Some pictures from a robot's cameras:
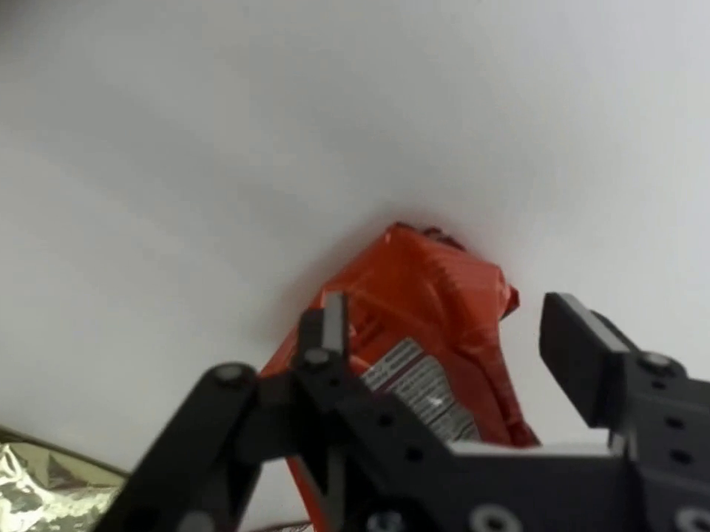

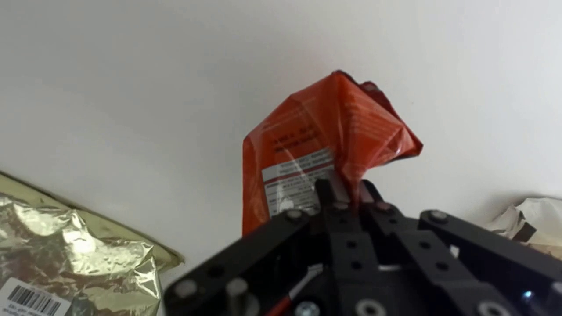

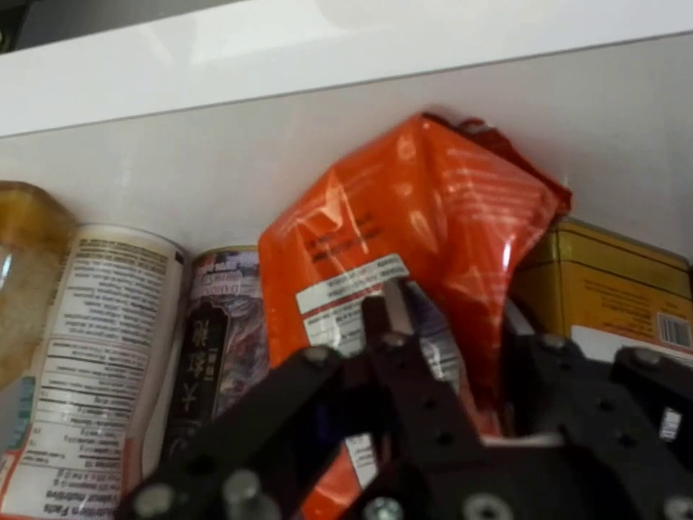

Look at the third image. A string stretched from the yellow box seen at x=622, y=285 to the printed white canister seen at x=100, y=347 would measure 22 cm.
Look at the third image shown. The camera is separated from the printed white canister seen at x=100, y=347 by 23 cm.
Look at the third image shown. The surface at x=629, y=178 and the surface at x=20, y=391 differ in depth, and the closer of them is the surface at x=629, y=178.
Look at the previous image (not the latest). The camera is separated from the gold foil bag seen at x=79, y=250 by 34 cm.
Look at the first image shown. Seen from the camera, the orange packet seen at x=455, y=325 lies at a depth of 17 cm.
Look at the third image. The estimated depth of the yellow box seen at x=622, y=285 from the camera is 21 cm.
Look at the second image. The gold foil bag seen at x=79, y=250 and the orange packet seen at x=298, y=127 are 30 cm apart.
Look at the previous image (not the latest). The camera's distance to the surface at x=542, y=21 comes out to 20 cm.
